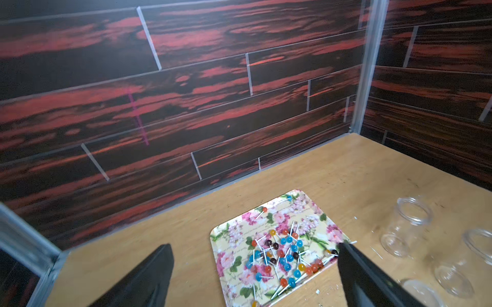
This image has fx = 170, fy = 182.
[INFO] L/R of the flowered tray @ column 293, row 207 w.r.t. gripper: right
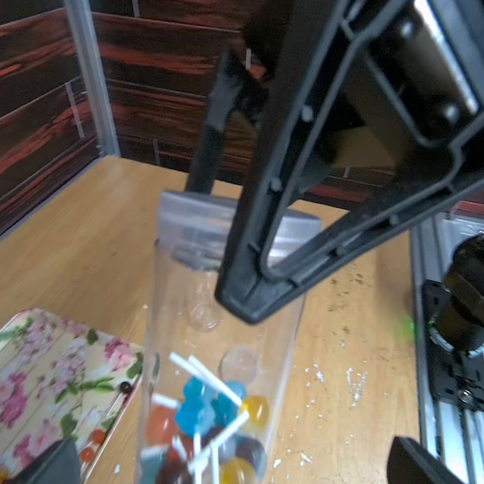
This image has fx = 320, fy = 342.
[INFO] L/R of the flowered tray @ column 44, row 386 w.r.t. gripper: left
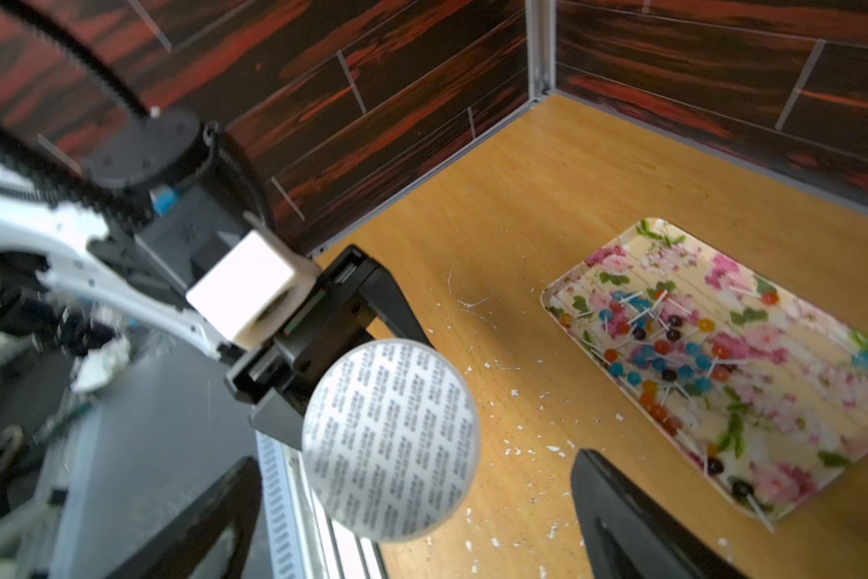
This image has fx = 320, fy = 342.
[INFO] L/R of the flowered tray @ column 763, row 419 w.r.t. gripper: right
